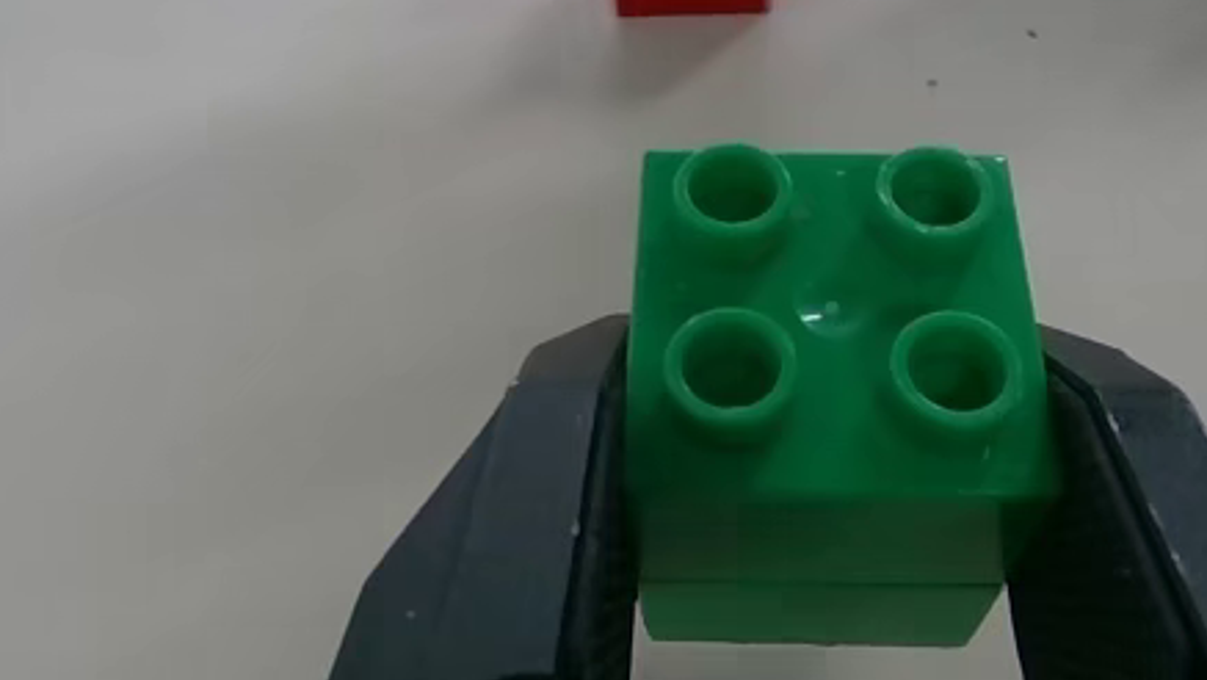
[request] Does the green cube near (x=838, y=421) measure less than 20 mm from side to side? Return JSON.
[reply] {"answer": false}
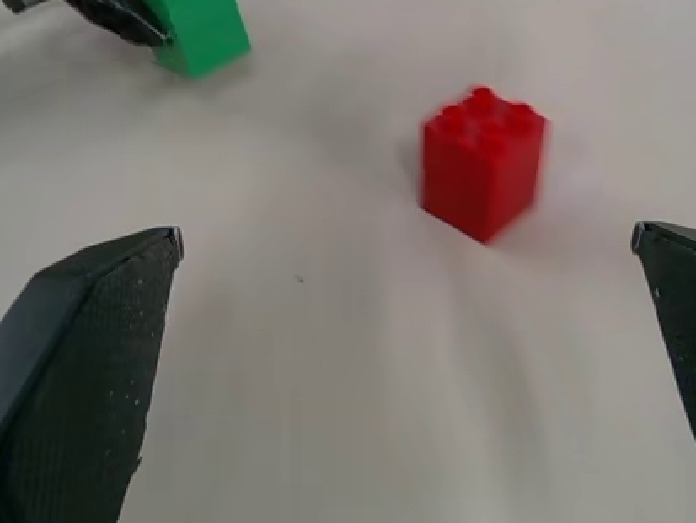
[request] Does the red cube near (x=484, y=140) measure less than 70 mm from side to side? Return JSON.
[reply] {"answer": true}
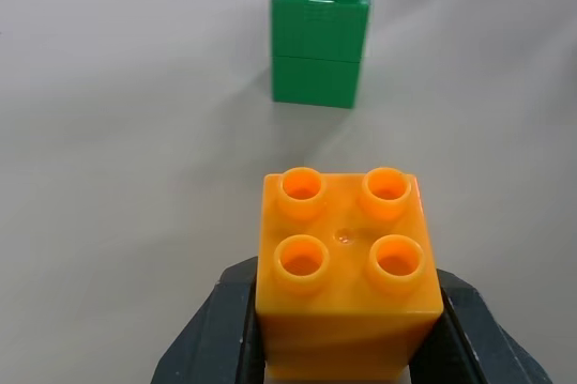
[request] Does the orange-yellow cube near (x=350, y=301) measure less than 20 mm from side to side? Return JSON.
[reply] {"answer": false}
